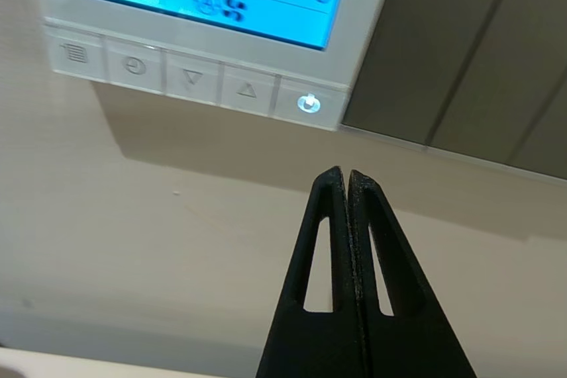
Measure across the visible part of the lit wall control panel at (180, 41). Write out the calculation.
Actual size ≈ 8.7 cm
Edges: (47, 41), (368, 41)
Apparent size = 368 - 47 = 321 px
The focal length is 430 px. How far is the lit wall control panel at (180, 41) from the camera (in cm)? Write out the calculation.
Depth = focal length × actual size / apparent size = 430 × 8.7 / 321 = 11.7 cm
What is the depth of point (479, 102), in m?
0.13
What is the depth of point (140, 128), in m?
0.16
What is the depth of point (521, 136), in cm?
13.4
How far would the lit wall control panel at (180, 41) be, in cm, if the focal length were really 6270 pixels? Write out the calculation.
Depth = focal length × actual size / apparent size = 6270 × 8.7 / 321 = 169.9 cm
